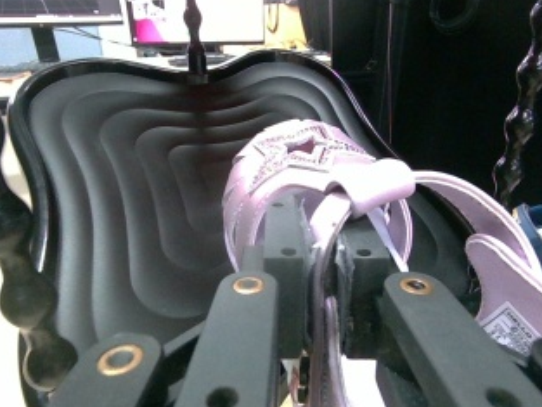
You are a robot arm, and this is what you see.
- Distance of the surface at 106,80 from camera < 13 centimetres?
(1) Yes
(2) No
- 2
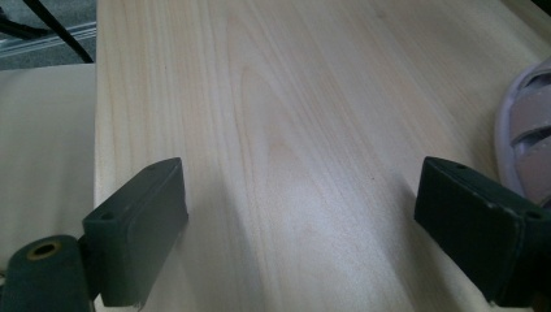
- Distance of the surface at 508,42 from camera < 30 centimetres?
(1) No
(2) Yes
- 2
